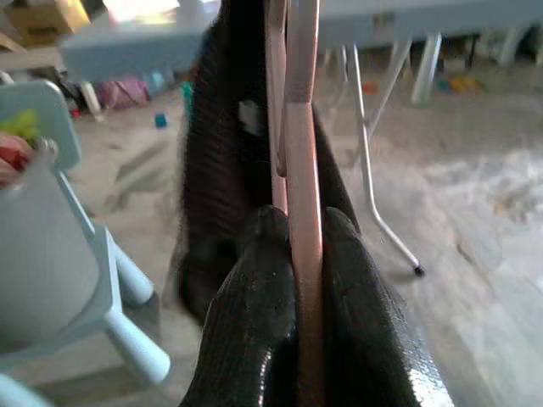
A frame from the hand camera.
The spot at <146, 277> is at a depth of 40.8 inches.
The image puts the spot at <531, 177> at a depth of 50.0 inches.
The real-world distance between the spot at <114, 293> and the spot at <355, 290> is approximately 30.4 inches.
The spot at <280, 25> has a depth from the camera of 5.1 inches.
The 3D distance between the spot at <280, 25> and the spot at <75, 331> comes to 27.8 inches.
